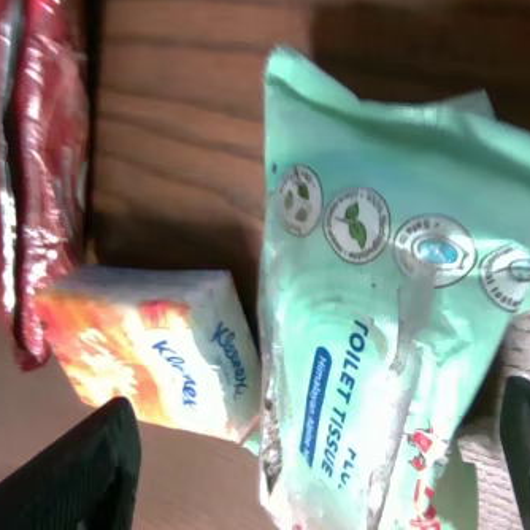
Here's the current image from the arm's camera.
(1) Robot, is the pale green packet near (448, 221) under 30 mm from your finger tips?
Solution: no
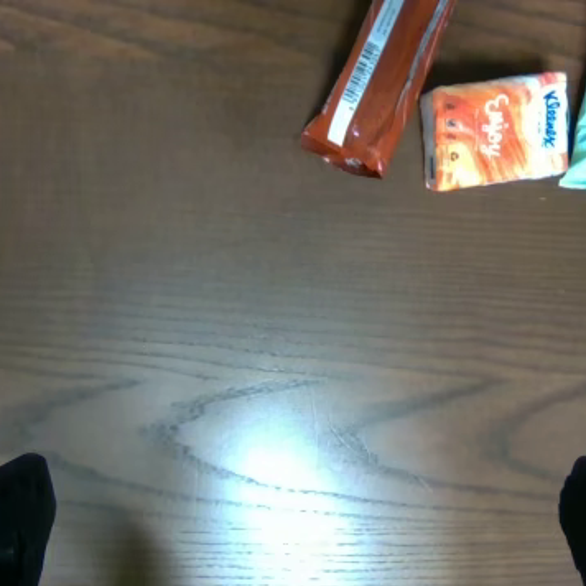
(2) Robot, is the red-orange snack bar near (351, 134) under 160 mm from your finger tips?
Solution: no
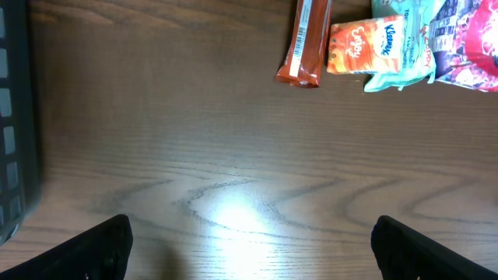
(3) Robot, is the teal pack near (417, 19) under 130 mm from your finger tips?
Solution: no
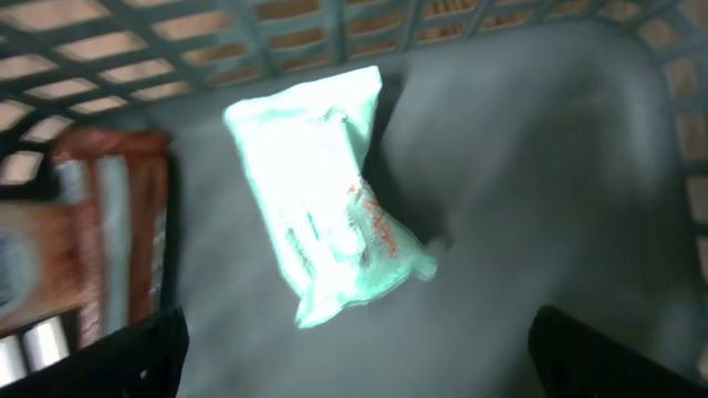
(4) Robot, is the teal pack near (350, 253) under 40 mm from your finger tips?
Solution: no
